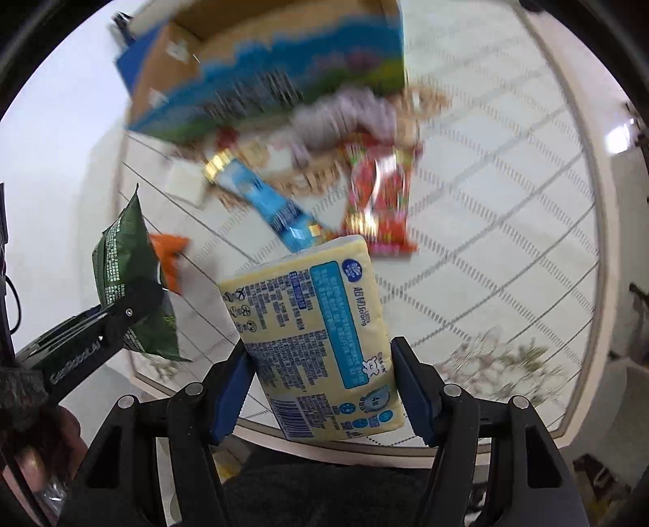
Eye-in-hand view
red packet in view = Yes
the blue packet depth (from camera) (cm) = 23
Euclidean the pale yellow tissue pack located at (316, 345)–the spot at (289, 147) (cm) = 22
